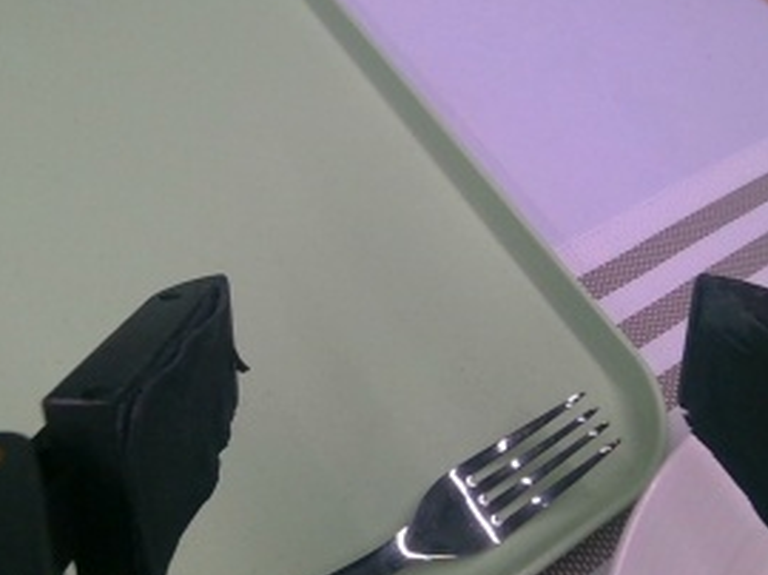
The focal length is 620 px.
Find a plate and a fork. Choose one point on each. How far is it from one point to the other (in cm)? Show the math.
Plate: pixel (704, 565), depth: about 15.2 cm
Fork: pixel (473, 510), depth: about 18.1 cm
Gap across the image: about 5.4 cm
Depth gap = 18.1 - 15.2 = 2.9 cm
Straight-line distance = sqrt(gap across the image^2 + depth gap^2) = sqrt(5.4^2 + 2.9^2) = 6.1 cm
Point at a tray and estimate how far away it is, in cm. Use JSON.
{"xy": [100, 126], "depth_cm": 24.3}
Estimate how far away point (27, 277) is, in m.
0.204
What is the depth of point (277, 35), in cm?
28.5
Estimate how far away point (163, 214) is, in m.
0.224
